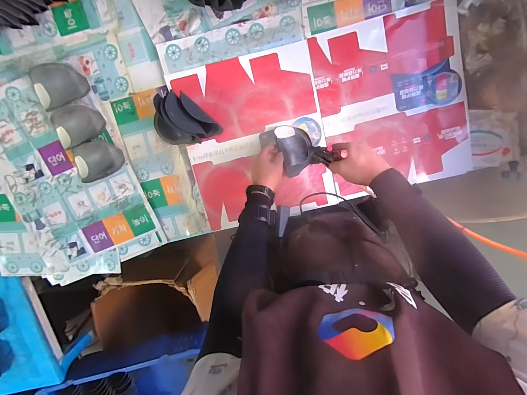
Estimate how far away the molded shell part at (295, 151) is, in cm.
66.0
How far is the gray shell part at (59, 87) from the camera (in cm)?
63.5
